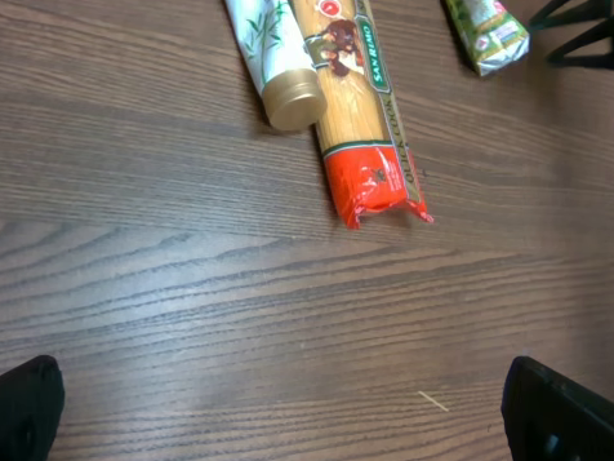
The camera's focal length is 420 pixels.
- What planar move lines the claw up with the Pantene tube near x=267, y=31, no forward motion?
A: left by 7 mm and up by 69 mm
B: left by 7 mm and down by 69 mm
- A
- how far ahead of the gripper tips is the Pantene tube near x=267, y=31 along its axis
A: 1043 mm
B: 558 mm
C: 299 mm
- C
